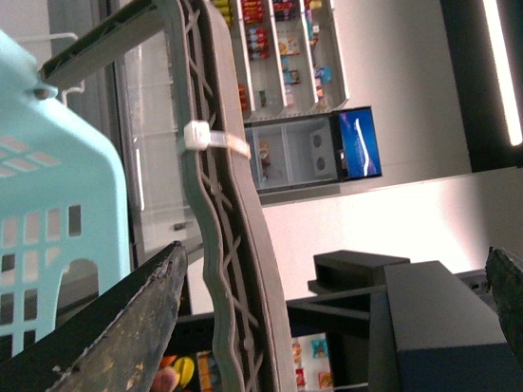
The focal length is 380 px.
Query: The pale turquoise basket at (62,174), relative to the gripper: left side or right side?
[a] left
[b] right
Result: a
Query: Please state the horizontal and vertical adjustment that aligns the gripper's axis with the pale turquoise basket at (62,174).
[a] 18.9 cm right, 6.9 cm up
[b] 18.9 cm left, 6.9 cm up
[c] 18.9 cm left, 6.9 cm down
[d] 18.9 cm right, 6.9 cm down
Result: c
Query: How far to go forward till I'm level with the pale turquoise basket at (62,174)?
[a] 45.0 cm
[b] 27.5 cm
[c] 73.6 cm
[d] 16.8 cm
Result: d
